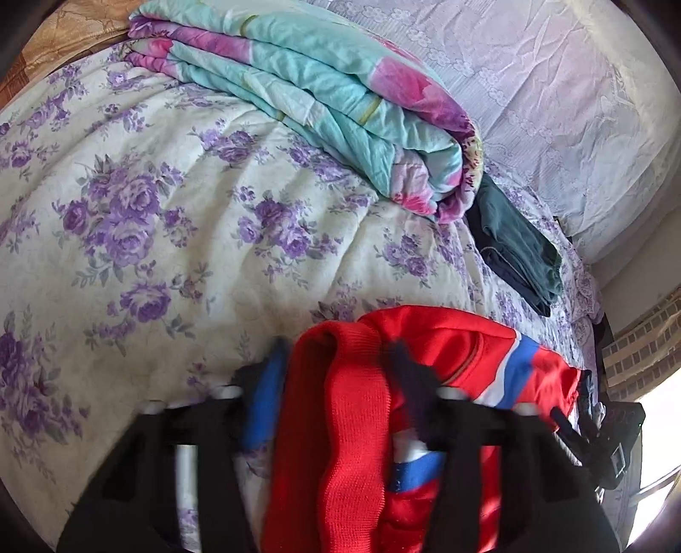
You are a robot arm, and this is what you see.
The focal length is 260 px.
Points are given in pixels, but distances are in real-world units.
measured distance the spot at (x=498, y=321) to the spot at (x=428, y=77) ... 11 inches.
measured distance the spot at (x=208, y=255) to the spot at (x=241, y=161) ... 3 inches.
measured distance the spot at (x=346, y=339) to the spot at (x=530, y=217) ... 26 inches.
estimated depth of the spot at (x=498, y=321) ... 11 inches.
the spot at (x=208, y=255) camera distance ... 4 inches.
